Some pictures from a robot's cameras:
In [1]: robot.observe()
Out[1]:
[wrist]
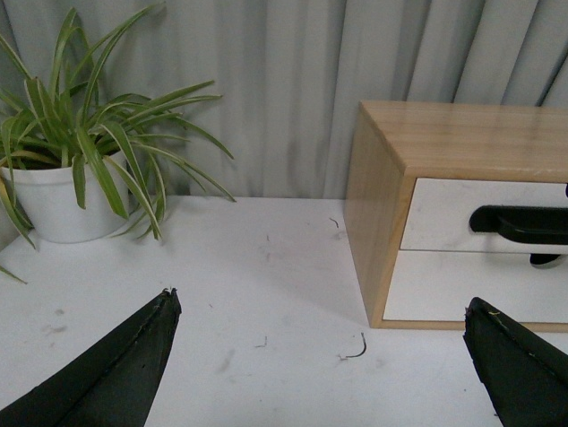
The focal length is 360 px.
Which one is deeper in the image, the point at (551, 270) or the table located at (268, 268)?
The table located at (268, 268)
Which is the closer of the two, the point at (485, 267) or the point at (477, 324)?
The point at (477, 324)
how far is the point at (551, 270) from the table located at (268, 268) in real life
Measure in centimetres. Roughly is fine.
34 cm
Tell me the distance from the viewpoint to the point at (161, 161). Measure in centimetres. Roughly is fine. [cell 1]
66 cm
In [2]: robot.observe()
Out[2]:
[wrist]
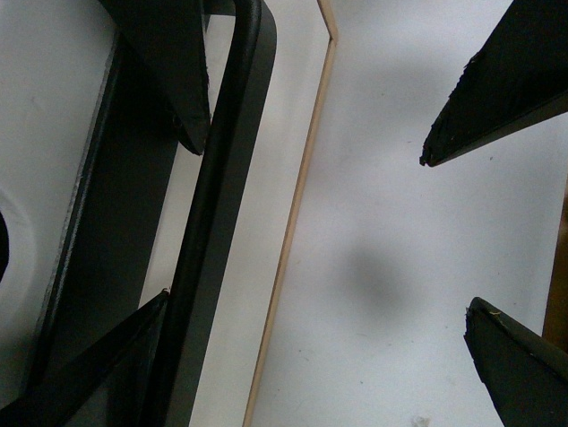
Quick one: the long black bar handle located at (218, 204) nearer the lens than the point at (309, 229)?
Yes
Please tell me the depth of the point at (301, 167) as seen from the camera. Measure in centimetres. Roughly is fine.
25 cm
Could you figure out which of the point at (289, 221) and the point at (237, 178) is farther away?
The point at (289, 221)
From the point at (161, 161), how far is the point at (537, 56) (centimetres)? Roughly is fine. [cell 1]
63 cm
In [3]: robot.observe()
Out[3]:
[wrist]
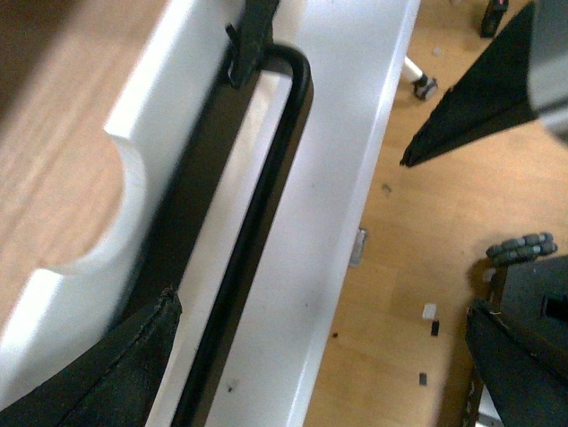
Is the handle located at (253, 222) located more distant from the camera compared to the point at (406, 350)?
No
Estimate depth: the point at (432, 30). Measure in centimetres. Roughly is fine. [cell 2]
25 cm
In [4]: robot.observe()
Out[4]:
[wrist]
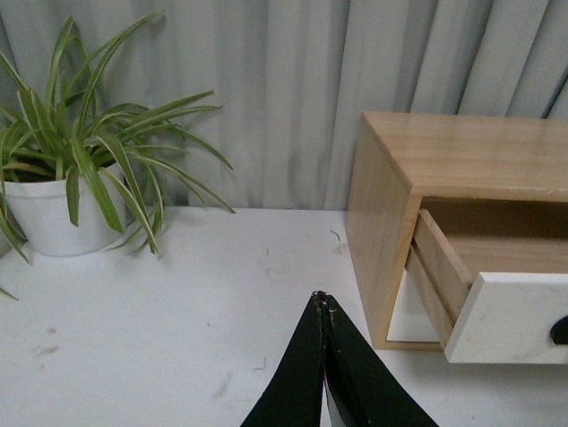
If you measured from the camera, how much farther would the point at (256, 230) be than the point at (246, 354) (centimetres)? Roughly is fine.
23 cm
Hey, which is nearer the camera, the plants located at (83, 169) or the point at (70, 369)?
The point at (70, 369)
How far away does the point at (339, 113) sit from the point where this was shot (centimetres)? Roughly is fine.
58 cm
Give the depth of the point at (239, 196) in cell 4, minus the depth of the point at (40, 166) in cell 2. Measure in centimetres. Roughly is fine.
61 cm
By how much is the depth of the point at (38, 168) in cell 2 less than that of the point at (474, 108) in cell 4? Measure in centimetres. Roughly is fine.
48 cm
